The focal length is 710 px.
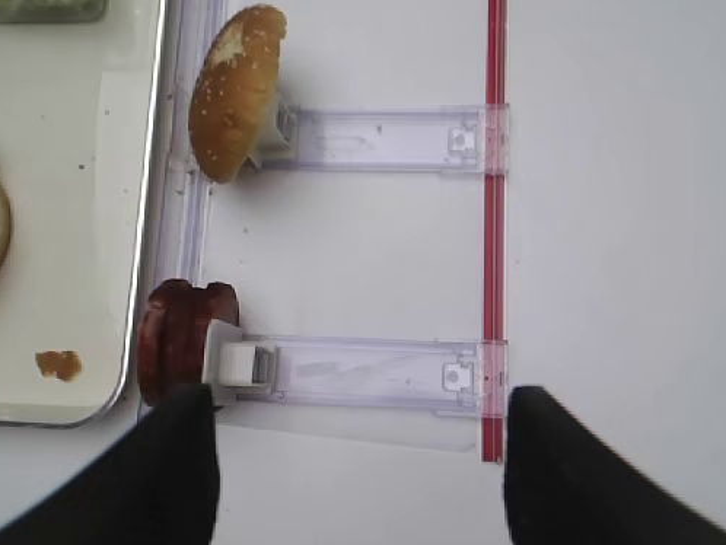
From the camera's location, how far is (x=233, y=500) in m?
0.09

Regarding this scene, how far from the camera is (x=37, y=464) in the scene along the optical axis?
378 millimetres

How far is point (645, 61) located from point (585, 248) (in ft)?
0.35

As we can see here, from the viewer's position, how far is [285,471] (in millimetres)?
365

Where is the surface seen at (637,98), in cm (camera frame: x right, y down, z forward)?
(14.7, -9.3, 37.9)

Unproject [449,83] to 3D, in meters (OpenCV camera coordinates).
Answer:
(0.048, -0.105, 0.391)

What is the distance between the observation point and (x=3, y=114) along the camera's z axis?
1.359 ft

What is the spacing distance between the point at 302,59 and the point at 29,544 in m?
0.36

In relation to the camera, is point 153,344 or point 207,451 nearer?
point 207,451

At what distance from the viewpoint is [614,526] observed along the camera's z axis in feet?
0.25

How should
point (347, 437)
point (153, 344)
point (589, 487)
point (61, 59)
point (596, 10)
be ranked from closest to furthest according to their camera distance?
point (589, 487)
point (153, 344)
point (347, 437)
point (596, 10)
point (61, 59)

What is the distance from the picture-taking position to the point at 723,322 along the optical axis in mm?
356

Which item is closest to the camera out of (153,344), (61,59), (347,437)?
(153,344)

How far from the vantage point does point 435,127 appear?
1.272 feet

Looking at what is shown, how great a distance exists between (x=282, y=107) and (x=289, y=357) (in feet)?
0.43

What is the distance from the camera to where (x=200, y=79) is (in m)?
0.34

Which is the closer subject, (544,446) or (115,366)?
(544,446)

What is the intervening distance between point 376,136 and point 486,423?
305 millimetres

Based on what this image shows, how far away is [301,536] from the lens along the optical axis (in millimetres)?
359

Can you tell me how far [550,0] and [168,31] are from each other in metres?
0.22

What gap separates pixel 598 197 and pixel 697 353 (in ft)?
0.30

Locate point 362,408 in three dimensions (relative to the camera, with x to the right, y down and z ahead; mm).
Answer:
(0, 70, 367)

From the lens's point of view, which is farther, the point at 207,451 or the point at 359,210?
the point at 359,210
